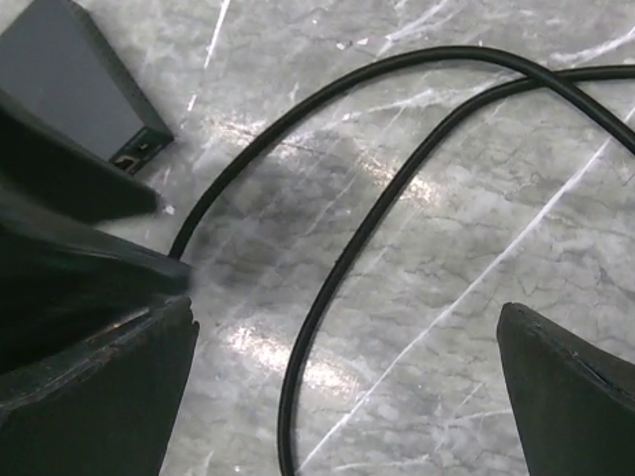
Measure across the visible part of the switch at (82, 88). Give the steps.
Actual size ≈ 10.3 cm
Endpoints: (13, 23), (153, 155)
Size in pixels = √((153 − 13)² + (155 − 23)²) = 192 px
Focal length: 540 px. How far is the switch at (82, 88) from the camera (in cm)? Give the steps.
Distance from the camera = focal length × actual size / size in pixels = 540 × 10.3 / 192 = 29.0 cm
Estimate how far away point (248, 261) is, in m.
0.269
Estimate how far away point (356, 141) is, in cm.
25.8
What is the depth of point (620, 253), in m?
0.226
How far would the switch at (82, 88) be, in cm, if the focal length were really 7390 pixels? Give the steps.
Distance from the camera = focal length × actual size / size in pixels = 7390 × 10.3 / 192 = 396.4 cm
